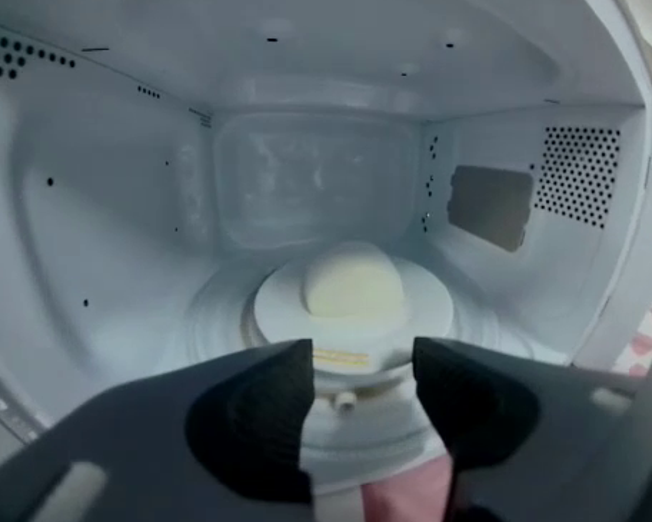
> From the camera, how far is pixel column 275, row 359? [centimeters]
Roughly 7.9 centimetres from the viewpoint.
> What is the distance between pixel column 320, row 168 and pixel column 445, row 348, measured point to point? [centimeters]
I get 25.5 centimetres.
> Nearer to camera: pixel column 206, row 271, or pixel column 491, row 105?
It looks like pixel column 491, row 105 is nearer.
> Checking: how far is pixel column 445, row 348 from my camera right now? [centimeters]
Approximately 7.4 centimetres.
